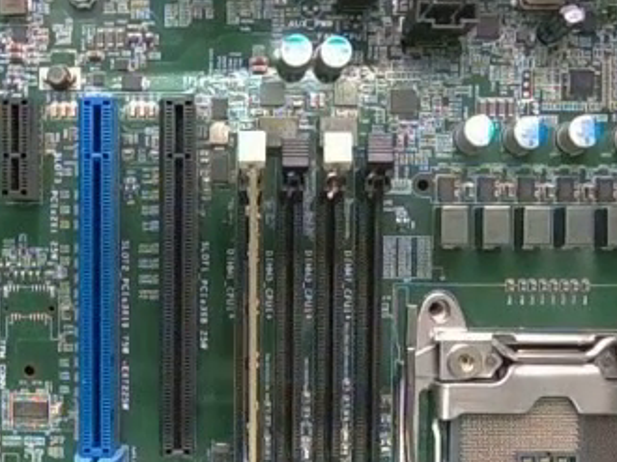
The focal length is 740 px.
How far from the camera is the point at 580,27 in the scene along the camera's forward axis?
0.661 ft

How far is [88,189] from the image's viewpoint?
18.0cm

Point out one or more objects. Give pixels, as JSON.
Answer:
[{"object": "ram", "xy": [253, 378]}]

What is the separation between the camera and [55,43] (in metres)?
0.189

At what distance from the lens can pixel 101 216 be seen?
0.590 feet

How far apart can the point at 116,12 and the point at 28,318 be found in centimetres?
8.4

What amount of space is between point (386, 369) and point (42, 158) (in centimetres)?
10.5

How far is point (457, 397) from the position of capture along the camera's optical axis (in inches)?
7.49

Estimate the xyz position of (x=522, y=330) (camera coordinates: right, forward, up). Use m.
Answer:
(0.055, 0.197, -0.026)

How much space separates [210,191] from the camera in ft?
0.627

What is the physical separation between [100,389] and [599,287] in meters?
0.132

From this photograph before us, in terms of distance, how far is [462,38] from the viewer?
0.655 ft

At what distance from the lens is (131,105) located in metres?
0.190

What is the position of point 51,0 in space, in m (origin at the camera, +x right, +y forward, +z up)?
(-0.067, 0.189, 0.060)

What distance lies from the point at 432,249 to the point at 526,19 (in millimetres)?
64
